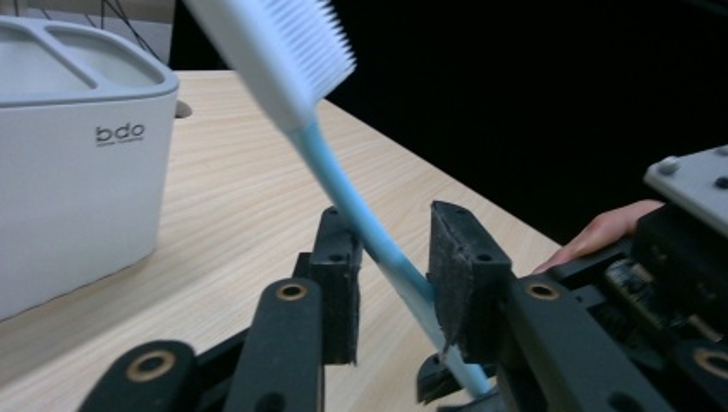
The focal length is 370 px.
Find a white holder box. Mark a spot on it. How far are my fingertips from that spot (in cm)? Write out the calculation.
Where the fingertips would meet: pixel (395, 231), depth ≈ 11.4 cm
White holder box: pixel (90, 91), depth ≈ 14.3 cm
Forward = object depth − fingertip depth = 14.3 − 11.4 = 2.9 cm
Right of the fingertips ≈ -11.6 cm
Down from the fingertips ≈ -5.2 cm
Distance = √(forward² + right² + down²) = √(2.9² + (-11.6)² + (-5.2)²) = 13.0 cm
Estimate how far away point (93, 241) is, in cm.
18.4
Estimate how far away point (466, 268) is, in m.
0.077
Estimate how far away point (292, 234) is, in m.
0.301
